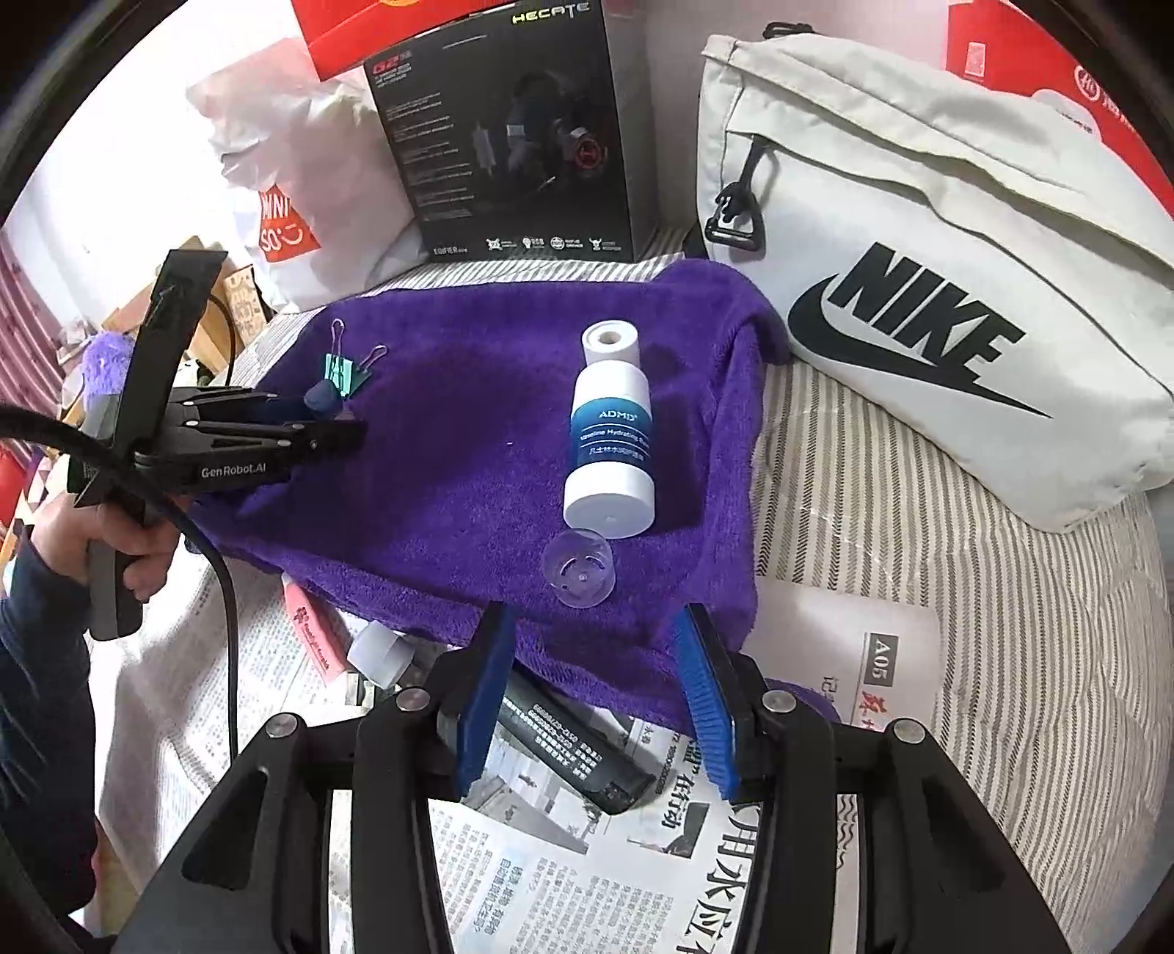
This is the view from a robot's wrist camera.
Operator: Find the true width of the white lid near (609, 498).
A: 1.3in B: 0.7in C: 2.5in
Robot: A: 1.3in
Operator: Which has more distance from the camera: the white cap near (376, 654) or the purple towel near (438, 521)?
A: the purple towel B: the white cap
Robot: A: the purple towel
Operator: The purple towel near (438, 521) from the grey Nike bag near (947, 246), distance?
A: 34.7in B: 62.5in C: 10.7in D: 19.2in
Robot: C: 10.7in
